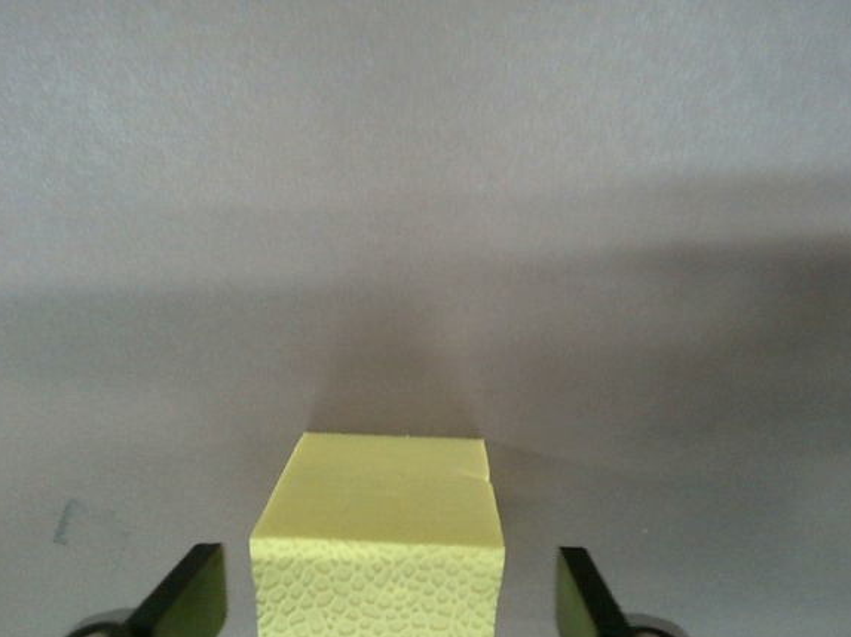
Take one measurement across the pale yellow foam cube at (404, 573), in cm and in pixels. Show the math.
Actual size ≈ 5.7 cm
Endpoints: (254, 573), (501, 573)
Size in pixels = 501 - 254 = 247 px
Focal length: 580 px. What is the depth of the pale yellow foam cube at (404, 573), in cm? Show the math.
Depth = focal length · actual size / size in pixels = 580 · 5.7 / 247 = 13.4 cm
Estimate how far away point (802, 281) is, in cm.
17.4
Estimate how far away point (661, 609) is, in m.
0.208
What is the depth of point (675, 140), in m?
0.164
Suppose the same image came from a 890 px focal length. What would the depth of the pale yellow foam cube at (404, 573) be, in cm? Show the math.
Depth = focal length · actual size / size in pixels = 890 · 5.7 / 247 = 20.5 cm
